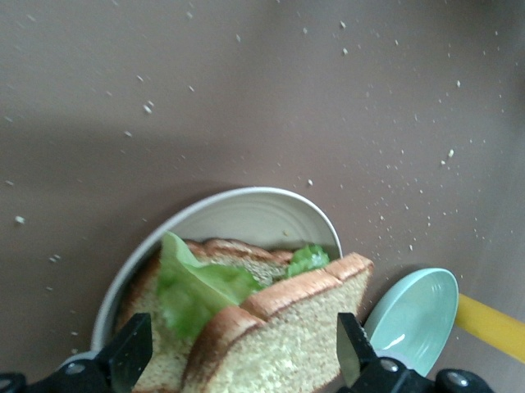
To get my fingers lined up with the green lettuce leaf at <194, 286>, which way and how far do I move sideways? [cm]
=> For the green lettuce leaf at <194, 286>: 3.3 cm left.
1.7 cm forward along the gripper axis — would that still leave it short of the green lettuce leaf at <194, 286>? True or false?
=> true
